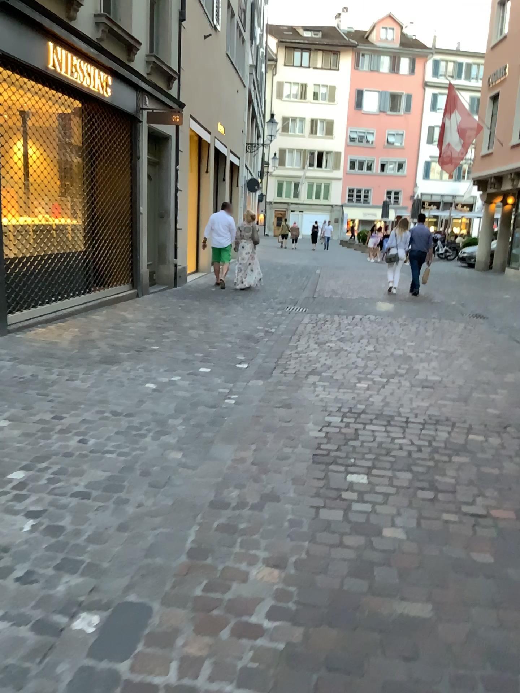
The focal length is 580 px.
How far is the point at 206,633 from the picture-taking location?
1815mm

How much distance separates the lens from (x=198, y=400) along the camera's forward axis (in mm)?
4207

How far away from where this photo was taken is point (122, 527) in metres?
2.43

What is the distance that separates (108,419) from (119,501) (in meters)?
1.08

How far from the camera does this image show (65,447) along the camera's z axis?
3211mm

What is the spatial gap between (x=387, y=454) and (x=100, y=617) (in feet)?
6.29

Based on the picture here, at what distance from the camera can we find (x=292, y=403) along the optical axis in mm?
4234

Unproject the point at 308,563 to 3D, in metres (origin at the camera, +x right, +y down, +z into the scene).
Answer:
(0.19, 0.86, 2.21)

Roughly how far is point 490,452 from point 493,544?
1.07 metres

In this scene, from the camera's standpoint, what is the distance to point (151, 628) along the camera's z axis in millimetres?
1836

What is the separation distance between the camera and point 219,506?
267cm

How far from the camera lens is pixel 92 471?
2.94 meters

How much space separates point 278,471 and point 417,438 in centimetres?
101

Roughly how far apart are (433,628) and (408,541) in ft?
1.75

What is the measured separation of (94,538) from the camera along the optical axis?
2.34 m

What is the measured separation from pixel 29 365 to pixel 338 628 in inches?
137

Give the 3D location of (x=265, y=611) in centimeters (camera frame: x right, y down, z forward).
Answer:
(2, 91, 193)

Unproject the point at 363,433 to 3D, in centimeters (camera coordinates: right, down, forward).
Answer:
(66, 60, 365)
